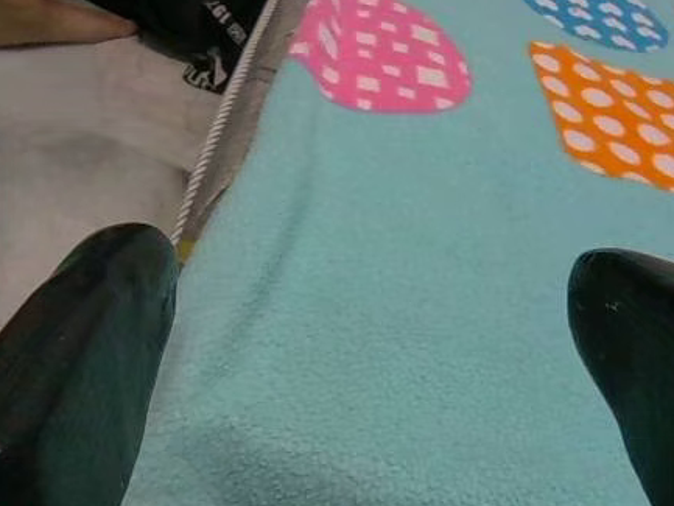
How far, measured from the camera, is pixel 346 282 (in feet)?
0.763

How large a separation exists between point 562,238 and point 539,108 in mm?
110

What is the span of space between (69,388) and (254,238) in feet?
0.562

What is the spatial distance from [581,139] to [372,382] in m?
0.213

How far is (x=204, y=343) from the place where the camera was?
0.200 m

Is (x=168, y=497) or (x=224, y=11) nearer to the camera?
(x=168, y=497)

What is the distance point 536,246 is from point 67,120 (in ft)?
2.551

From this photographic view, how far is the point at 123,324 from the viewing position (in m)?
0.077

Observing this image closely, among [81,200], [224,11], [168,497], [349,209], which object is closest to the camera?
[168,497]

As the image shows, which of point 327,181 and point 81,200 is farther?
point 81,200

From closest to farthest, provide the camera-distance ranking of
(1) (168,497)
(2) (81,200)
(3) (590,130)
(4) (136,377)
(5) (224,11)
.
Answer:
(4) (136,377) < (1) (168,497) < (3) (590,130) < (2) (81,200) < (5) (224,11)

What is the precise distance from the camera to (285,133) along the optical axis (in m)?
0.279

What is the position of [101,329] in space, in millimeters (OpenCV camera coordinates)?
(-26, 8, 71)

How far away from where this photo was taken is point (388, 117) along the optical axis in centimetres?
31.2

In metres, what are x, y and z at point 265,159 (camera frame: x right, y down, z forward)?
(-0.030, -0.039, 0.264)

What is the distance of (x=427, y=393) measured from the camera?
210 mm

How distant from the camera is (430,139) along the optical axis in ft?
1.012

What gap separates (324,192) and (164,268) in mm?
169

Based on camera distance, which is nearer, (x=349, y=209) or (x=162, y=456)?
(x=162, y=456)

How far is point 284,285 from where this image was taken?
0.223 metres

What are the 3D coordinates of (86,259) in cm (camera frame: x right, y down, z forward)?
(-3.3, 0.1, 8.2)

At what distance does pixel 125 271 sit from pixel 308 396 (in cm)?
12.5

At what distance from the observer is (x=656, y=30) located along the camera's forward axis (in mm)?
498
